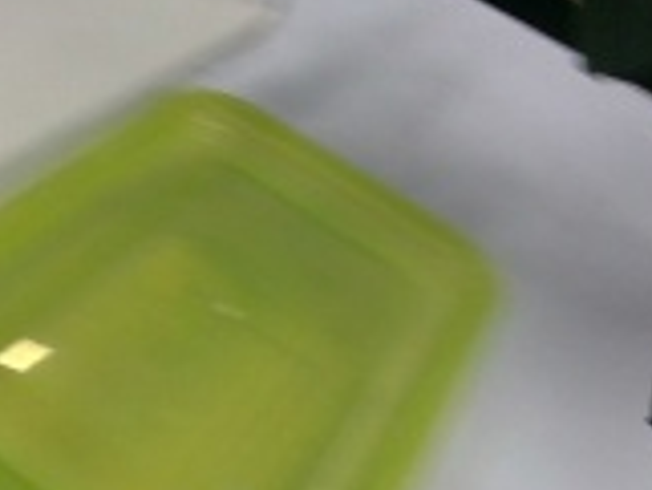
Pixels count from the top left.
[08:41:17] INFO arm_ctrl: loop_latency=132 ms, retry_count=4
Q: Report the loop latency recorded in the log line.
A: 132 ms
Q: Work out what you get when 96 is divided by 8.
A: 96 divided by 8 is 12.
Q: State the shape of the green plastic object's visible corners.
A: Its visible corners are rounded.
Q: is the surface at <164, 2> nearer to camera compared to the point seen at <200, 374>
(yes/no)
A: No
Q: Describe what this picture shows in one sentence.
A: A blurry close-up shows a translucent green plastic object, like a lid or shallow container, on a pale surface, with a whitish object at the upper left and dark shapes at the upper right.
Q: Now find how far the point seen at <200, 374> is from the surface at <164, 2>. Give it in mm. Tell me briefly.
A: About 187 millimeters, straight-line.
